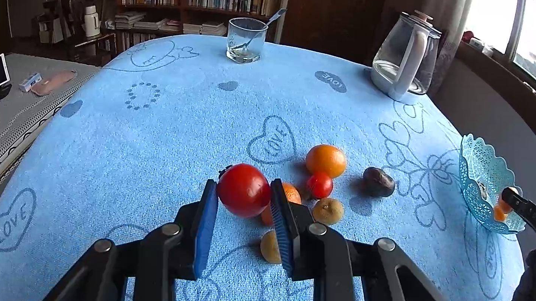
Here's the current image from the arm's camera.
Since the red tomato at column 242, row 188 won't move, the small brown fruit at column 328, row 211 must go to the left in the image to meet it.
toward the small brown fruit at column 328, row 211, the camera-relative depth direction for the red tomato at column 242, row 188: farther
from the camera's view, the small orange fruit at column 324, row 157 is, relative to the red tomato at column 242, row 188, on the right.
Compared with the small orange fruit at column 324, row 157, the red tomato at column 242, row 188 is, in distance from the camera, closer.
the on-screen vertical direction for getting the small orange fruit at column 324, row 157 to the small brown fruit at column 328, row 211 is down
